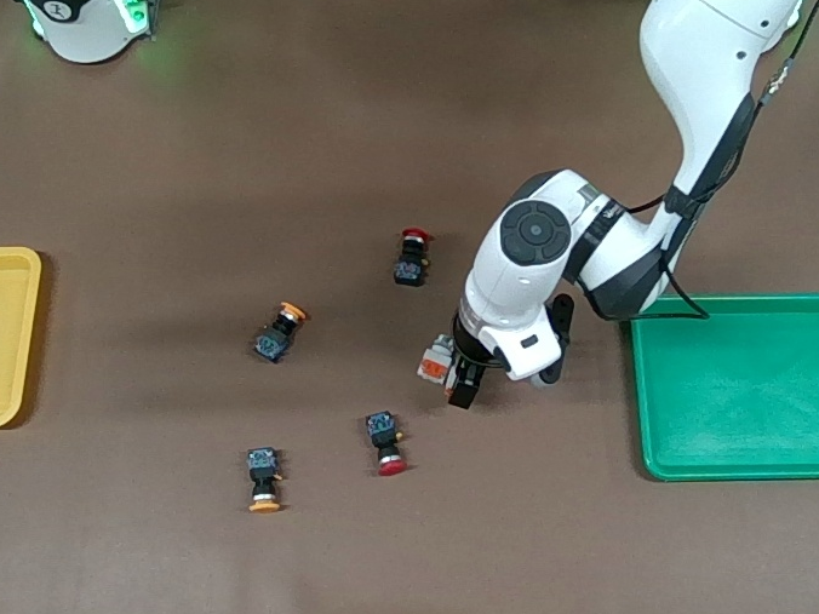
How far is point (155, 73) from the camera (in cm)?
127.2
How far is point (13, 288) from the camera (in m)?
1.137
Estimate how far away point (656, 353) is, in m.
1.086
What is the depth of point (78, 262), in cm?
116.0
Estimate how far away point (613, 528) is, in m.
1.015
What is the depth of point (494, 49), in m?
1.273
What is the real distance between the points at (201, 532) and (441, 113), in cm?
70.5
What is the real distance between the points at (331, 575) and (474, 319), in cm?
39.5
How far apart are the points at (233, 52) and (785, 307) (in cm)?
93.1
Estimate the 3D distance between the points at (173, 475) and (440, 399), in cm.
36.8
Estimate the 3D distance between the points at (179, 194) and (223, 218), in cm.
8.0
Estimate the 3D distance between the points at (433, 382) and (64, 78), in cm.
78.2
